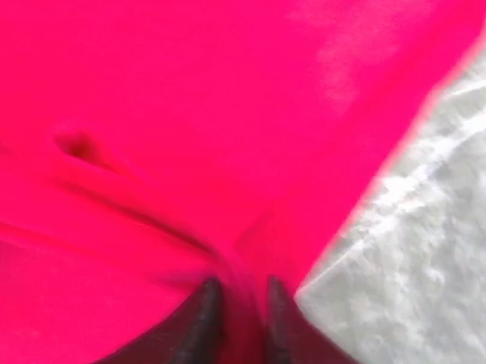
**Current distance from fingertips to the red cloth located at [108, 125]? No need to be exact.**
8 cm

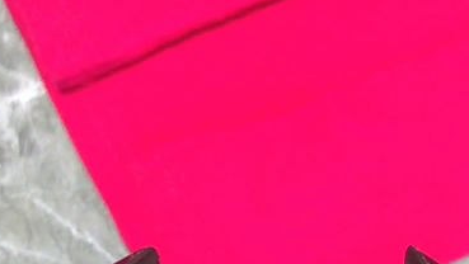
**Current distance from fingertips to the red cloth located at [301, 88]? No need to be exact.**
11 cm

